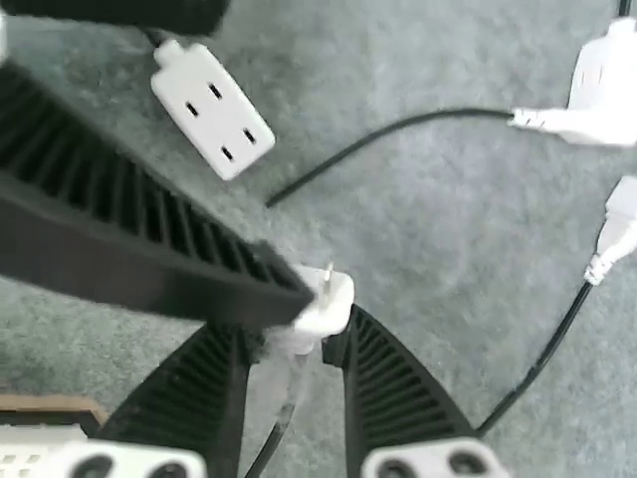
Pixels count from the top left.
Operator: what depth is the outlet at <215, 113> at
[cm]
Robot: ~18.6 cm.
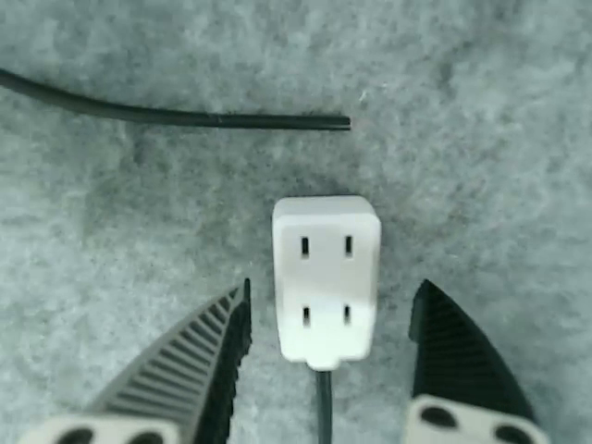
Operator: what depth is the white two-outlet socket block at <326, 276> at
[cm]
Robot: ~11.9 cm.
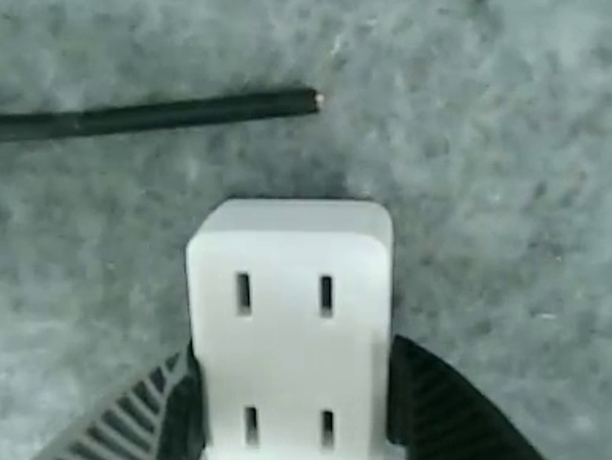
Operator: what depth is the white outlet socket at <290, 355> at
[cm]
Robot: ~10.9 cm.
